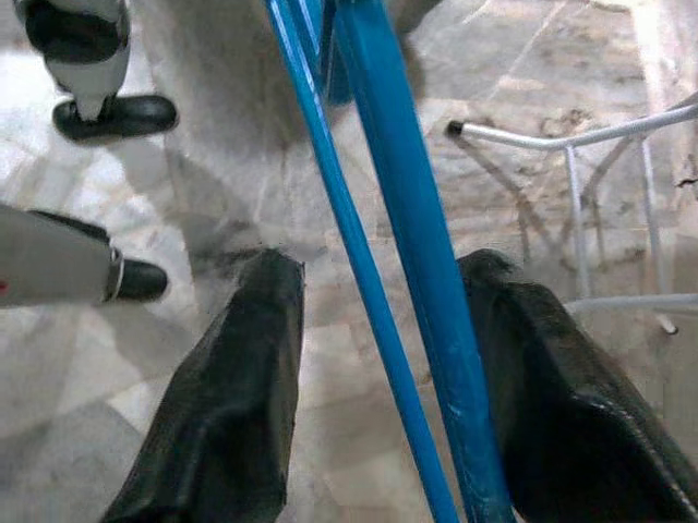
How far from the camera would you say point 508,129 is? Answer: Looks like 1000 mm.
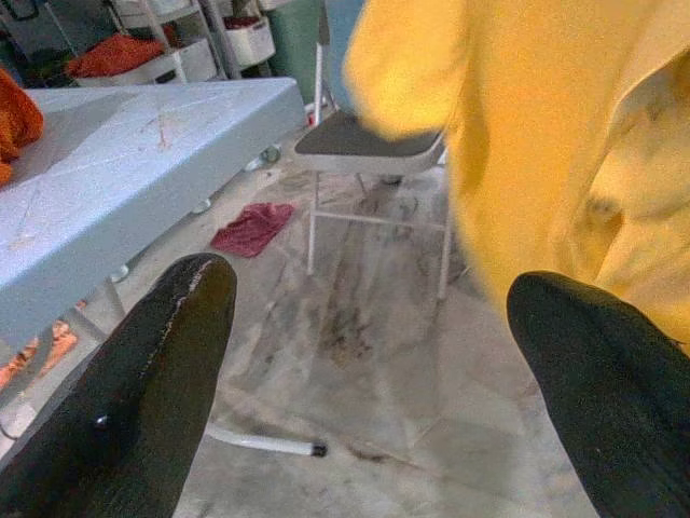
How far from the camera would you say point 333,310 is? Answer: Looks like 1224 mm.
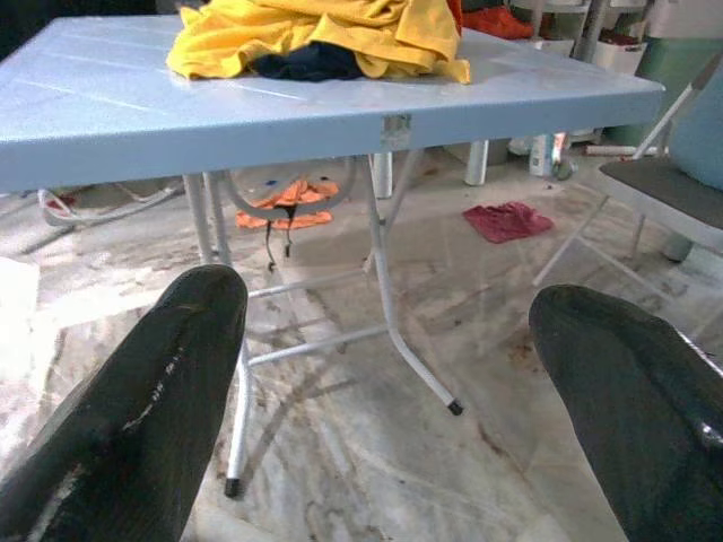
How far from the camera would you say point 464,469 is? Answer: Looks like 934 mm.
